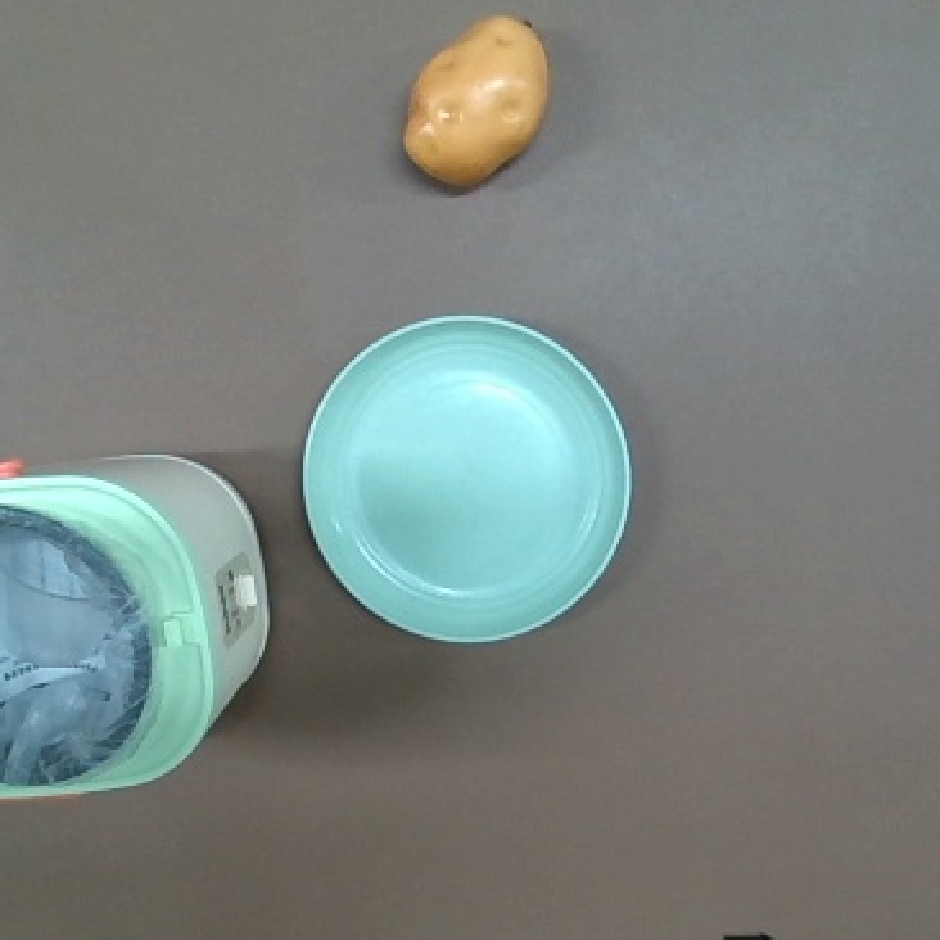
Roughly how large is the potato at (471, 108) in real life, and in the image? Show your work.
Actual span ~ 8.9 cm
Endpoints: (412, 155), (543, 52)
Apparent span = sqrt((543 - 412)**2 + (155 - 52)**2) = 167 px
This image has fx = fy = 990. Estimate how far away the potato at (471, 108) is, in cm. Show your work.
Distance = focal length * actual span / apparent span = 990 * 8.9 / 167 = 52.8 cm
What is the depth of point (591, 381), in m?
0.58
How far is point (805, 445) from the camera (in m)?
0.61
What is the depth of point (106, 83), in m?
0.58
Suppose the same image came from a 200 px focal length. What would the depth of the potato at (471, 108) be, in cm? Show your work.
Distance = focal length * actual span / apparent span = 200 * 8.9 / 167 = 10.7 cm
